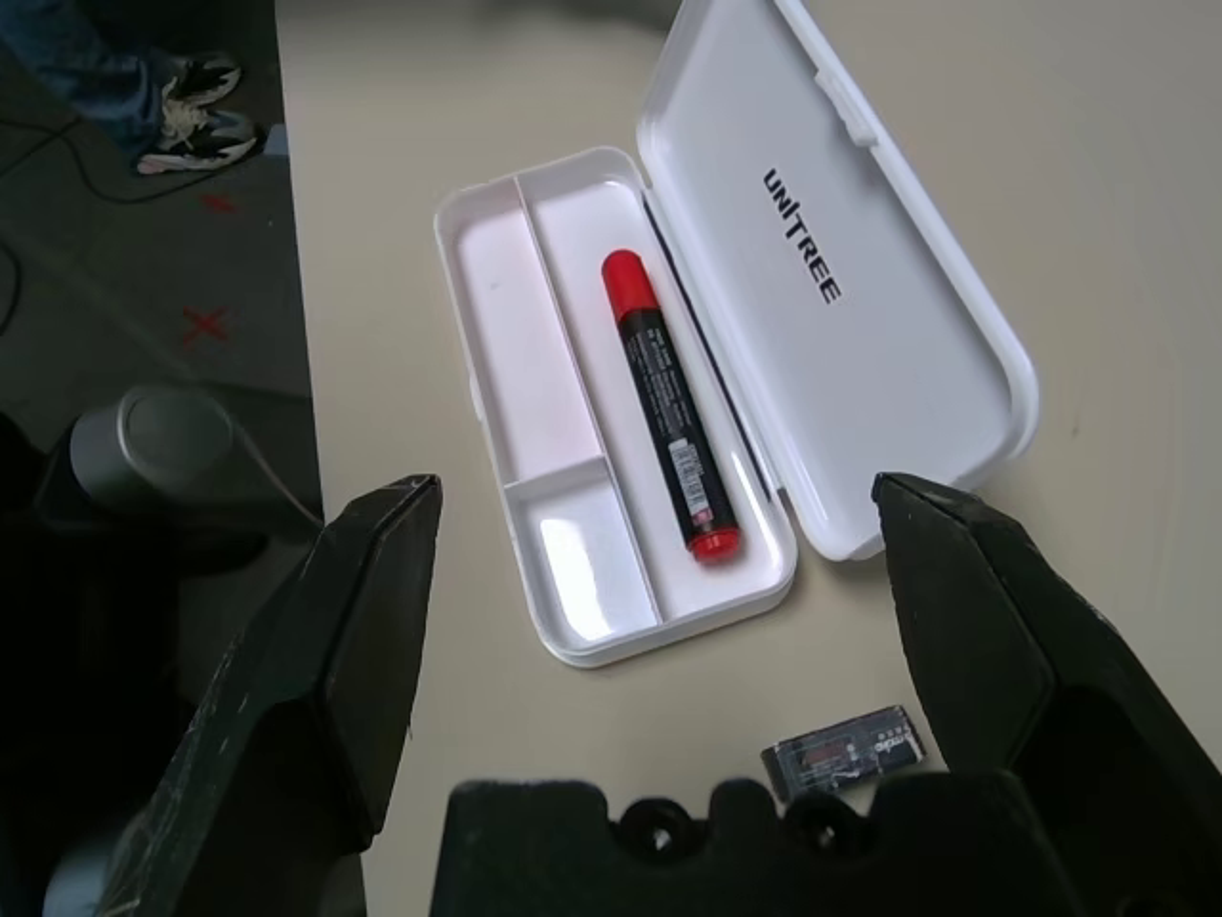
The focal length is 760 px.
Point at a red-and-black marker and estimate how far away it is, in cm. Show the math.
Location: (690, 469)
Edge pixels: (646, 413), (691, 398)
Size in the image = sqrt((691 - 646)^2 + (413 - 398)^2) = 47 px
Physical size: about 1.6 cm
Depth = focal length * physical size / size in the image = 760 * 1.6 / 47 = 25.9 cm
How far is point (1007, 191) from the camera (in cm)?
28.6
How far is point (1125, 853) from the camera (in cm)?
6.9
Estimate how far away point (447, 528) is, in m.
0.261
